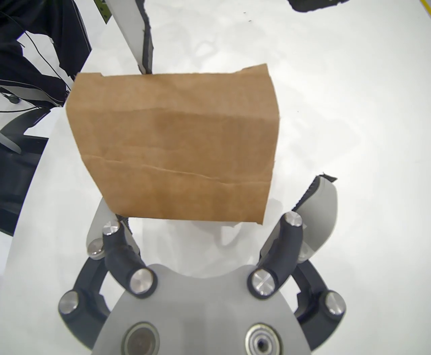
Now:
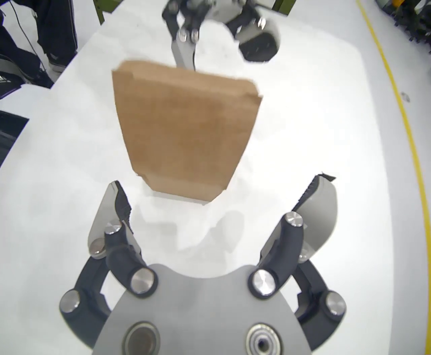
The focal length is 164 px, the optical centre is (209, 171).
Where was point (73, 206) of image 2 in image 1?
hidden
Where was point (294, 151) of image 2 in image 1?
[362, 127]
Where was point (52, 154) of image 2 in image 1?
[70, 175]
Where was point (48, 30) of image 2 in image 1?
[67, 52]
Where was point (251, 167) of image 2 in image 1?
[305, 159]
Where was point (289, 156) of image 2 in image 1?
[358, 136]
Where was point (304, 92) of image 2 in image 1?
[359, 48]
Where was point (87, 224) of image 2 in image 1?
hidden
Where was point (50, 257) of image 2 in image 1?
hidden
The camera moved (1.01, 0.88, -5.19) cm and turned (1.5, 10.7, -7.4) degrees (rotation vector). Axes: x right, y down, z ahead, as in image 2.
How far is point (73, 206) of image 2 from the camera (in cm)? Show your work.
In image 1: hidden, so can't triangulate
Depth: about 19.4 cm
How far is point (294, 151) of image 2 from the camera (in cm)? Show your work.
In image 1: (362, 127)
Lens distortion: too large to triangulate
Depth: about 26.3 cm
